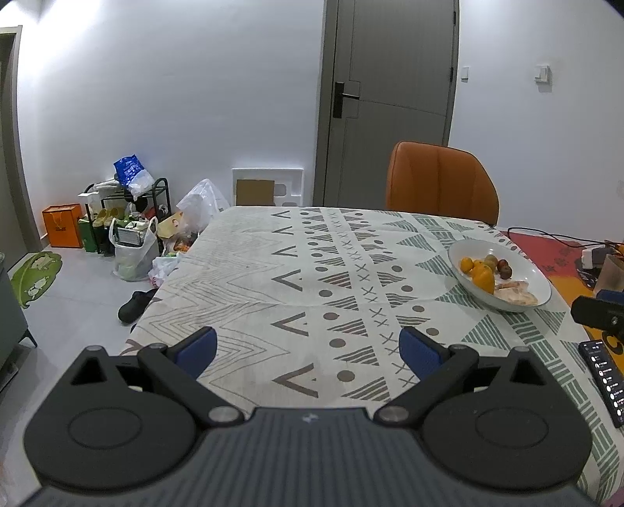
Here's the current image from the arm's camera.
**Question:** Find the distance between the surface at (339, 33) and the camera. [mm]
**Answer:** Approximately 1358 mm

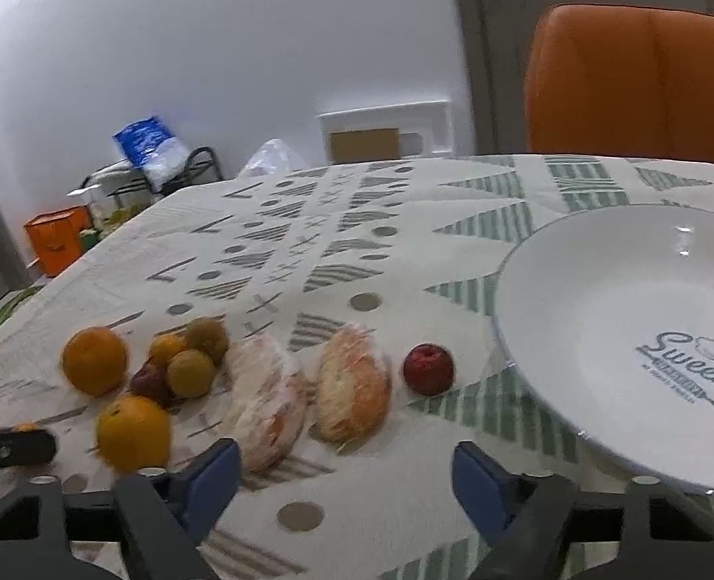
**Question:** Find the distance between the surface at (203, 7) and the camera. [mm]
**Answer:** Approximately 1594 mm

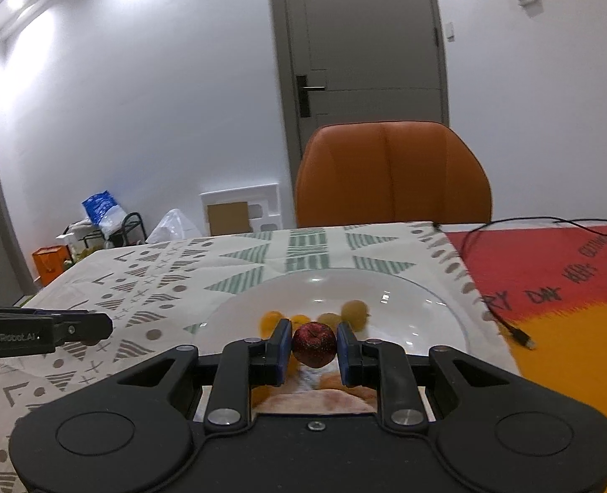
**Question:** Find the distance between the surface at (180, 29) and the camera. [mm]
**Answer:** Approximately 1360 mm

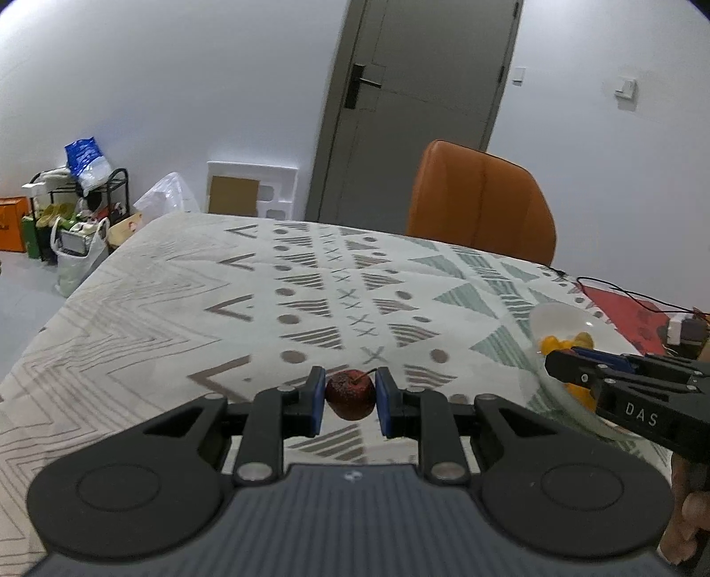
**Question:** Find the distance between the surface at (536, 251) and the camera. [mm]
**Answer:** Approximately 800 mm

